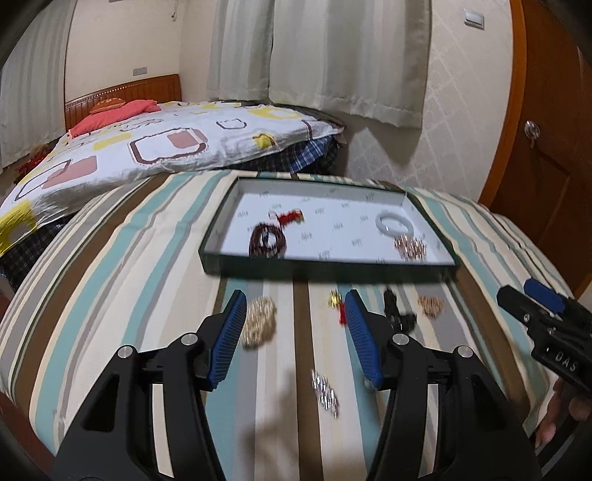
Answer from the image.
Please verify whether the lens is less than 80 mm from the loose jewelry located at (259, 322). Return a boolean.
false

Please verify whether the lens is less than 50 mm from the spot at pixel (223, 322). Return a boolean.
false

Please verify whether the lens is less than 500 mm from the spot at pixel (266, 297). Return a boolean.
true

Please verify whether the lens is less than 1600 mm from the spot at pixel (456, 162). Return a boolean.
true

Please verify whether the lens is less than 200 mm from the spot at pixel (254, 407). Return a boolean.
true

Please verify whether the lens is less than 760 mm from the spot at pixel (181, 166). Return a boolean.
true

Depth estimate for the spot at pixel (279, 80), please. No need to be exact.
1046 mm

